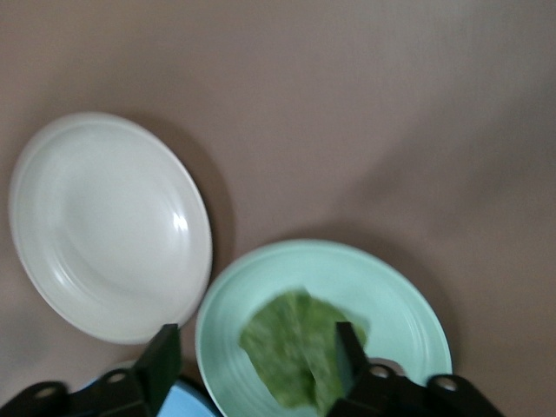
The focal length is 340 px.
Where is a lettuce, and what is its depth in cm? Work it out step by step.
Location: (295, 347)
Edges: (274, 398), (324, 301)
Span in pixels = √((324 - 274)² + (398 - 301)²) = 109 px
True span ≈ 8.5 cm
Depth = focal length · true span / span in pixels = 340 · 8.5 / 109 = 26.5 cm
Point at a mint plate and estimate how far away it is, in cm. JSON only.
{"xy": [387, 292], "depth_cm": 24.4}
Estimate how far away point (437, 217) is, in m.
0.239
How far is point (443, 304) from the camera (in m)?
0.249
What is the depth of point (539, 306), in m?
0.234
